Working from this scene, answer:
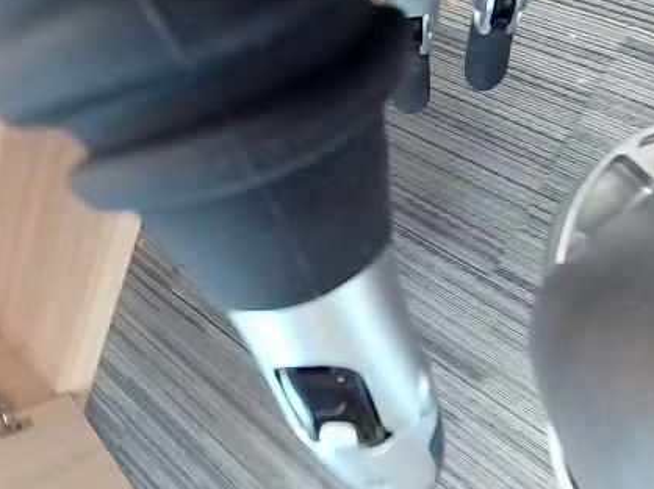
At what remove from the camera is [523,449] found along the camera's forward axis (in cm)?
51.7

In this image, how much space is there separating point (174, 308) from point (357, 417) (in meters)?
0.763

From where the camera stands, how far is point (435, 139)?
54.8 cm

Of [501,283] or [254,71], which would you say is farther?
[501,283]

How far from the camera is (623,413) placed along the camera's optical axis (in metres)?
0.136

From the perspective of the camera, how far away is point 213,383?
74.9cm

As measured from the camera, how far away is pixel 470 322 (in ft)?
1.770

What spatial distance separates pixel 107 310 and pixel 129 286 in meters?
0.082

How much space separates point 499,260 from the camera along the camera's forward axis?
1.705 feet

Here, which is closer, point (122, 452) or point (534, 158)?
point (534, 158)

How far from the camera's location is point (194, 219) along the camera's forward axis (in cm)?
4.8

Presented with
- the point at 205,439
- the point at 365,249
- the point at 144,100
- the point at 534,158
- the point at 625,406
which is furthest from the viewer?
the point at 205,439

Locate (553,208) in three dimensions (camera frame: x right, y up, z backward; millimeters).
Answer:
(235, 38, -488)

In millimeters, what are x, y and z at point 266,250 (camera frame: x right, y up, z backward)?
(-7, -1, -51)

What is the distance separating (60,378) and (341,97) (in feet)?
3.364

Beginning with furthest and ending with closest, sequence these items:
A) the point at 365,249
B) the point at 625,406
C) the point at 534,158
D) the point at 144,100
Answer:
the point at 534,158, the point at 625,406, the point at 365,249, the point at 144,100

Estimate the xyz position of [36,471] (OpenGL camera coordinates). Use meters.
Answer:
(-0.481, -0.375, -0.799)

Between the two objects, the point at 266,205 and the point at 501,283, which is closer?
the point at 266,205

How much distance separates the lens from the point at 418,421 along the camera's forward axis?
73 mm

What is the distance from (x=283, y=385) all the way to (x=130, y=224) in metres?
0.814

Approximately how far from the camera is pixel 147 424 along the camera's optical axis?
0.835 meters

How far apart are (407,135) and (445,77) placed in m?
0.077

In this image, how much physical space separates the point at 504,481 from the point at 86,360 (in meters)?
0.760
